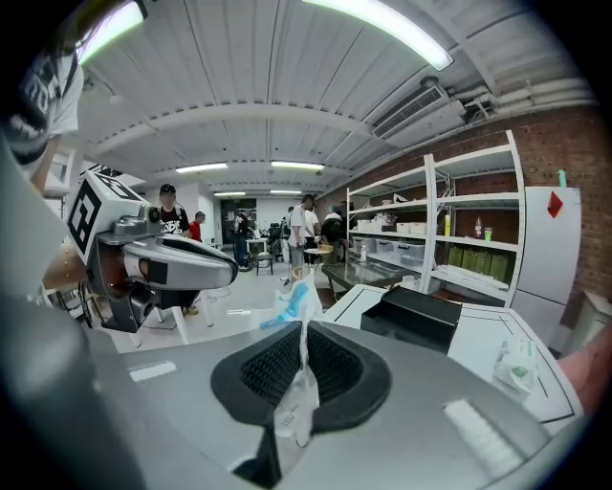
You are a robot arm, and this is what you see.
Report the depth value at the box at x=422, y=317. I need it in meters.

0.32 m

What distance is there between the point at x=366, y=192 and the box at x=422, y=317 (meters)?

3.07 m

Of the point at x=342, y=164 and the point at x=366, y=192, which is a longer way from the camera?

the point at x=342, y=164

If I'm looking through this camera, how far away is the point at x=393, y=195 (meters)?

2.58 m

